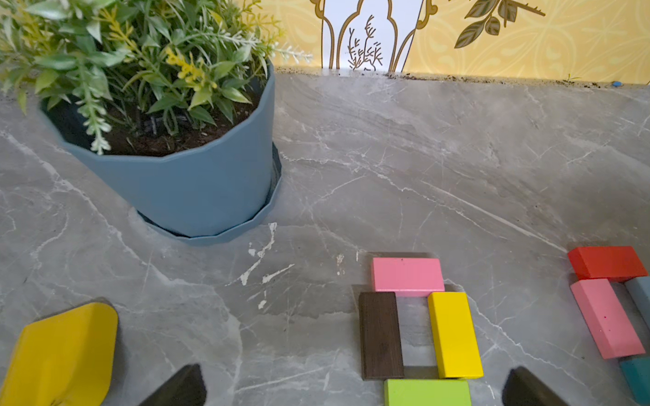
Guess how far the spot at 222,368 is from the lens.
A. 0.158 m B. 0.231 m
B.
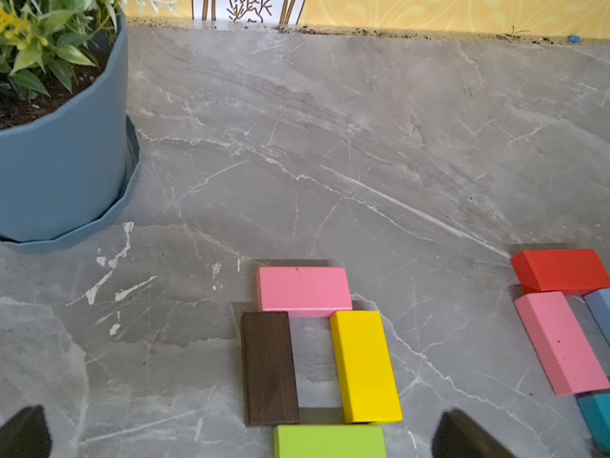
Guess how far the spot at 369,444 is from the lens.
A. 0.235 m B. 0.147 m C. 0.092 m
A.
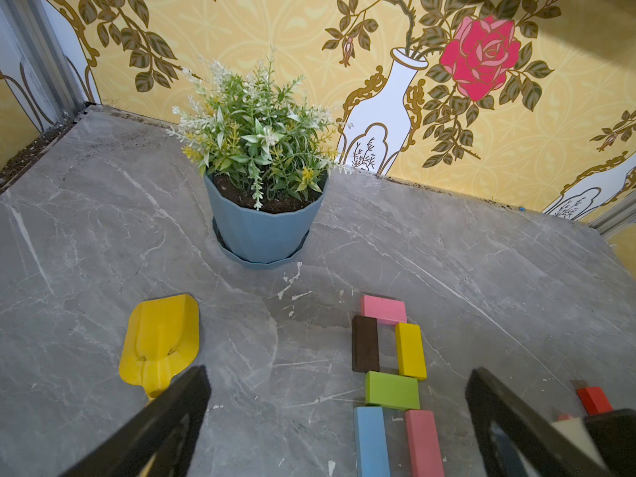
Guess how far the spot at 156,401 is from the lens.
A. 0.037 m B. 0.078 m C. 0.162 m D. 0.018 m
B.
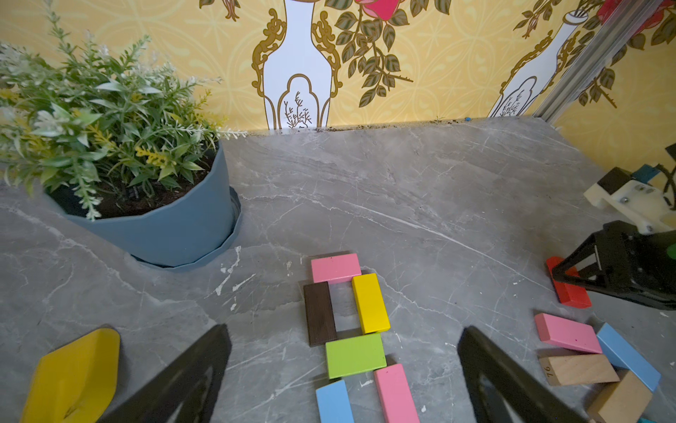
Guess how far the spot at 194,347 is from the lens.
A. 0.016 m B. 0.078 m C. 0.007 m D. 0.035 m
B.
